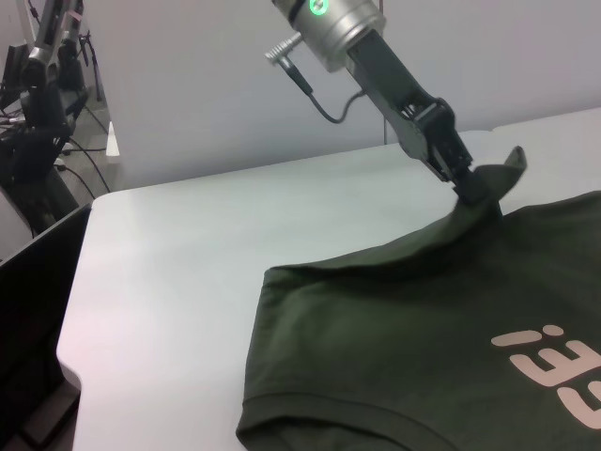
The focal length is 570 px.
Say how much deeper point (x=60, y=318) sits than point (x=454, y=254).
Roughly 22.2 centimetres
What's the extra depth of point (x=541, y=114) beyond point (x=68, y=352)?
Roughly 48.3 centimetres
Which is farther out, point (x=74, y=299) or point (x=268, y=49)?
Point (x=268, y=49)
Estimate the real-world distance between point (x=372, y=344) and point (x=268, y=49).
Roughly 52.6 centimetres
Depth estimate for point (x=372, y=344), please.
Roughly 41.5 centimetres
